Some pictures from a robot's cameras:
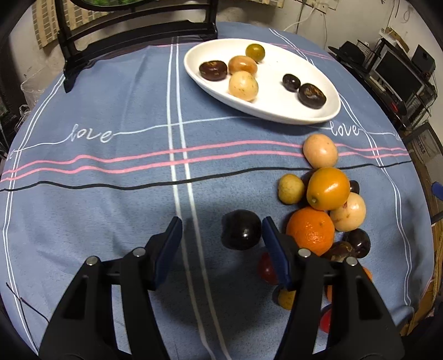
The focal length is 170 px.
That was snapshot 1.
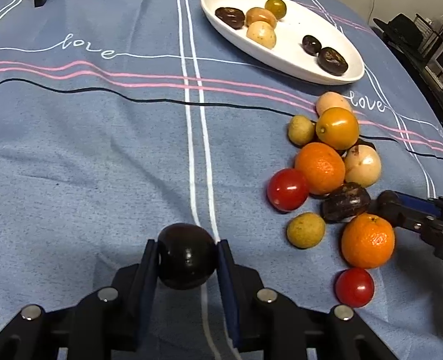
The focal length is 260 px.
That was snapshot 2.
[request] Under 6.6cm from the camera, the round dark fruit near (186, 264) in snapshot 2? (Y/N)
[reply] N
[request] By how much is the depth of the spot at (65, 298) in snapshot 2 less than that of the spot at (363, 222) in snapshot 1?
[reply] 2.8cm
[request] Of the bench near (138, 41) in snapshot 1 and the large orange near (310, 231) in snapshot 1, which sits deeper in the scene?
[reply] the bench
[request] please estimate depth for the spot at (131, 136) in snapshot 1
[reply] 17.1cm
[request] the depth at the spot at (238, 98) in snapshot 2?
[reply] 24.4cm
